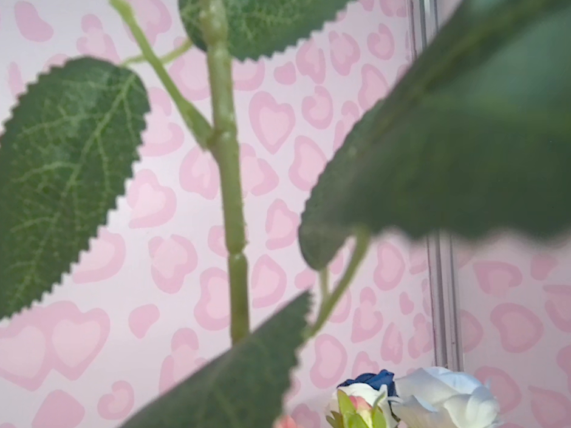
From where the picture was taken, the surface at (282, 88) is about 58.1 cm away.
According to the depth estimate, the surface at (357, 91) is 65.9 cm from the camera.
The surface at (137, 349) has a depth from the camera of 42.7 cm.
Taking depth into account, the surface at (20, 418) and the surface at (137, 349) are 12.6 cm apart.
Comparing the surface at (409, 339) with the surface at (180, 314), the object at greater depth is the surface at (409, 339).
